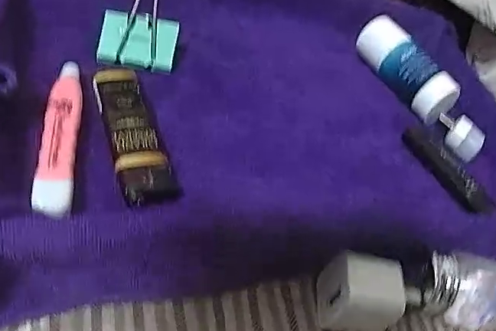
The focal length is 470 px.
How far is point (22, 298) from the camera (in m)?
0.16
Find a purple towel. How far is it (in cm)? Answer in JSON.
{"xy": [262, 129], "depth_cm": 24.3}
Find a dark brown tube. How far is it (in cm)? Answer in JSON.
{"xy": [136, 137], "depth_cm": 20.5}
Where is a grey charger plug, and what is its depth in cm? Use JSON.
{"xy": [358, 292], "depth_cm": 17.5}
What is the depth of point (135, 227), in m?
0.15
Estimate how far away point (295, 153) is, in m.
0.24
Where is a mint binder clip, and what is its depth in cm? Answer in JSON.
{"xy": [140, 37], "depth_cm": 23.9}
